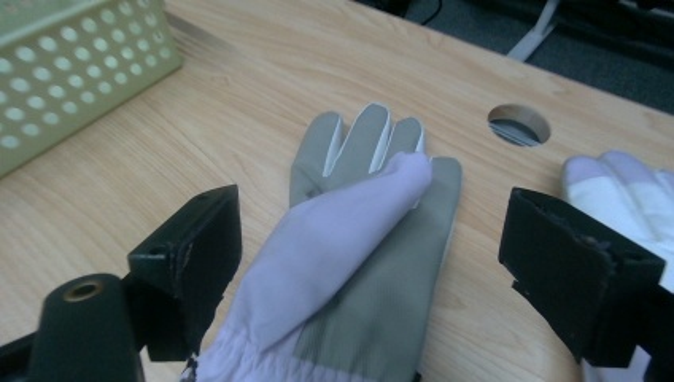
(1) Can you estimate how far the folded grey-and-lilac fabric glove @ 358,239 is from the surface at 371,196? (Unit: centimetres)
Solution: 2.4
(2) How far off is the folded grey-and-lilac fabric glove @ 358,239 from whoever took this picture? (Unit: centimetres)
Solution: 17.9
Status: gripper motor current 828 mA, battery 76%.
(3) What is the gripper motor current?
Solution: 828 mA
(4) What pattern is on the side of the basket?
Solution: Rows of small round holes
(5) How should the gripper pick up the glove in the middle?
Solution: Pinch the soft fabric between the jaws and lift it slowly so it doesn't slip.
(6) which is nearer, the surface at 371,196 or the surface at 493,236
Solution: surface at 371,196
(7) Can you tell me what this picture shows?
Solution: A grey and lilac glove lies on a light wooden table between black gripper jaws, with a green basket at the upper left and a white and lilac glove at the right.
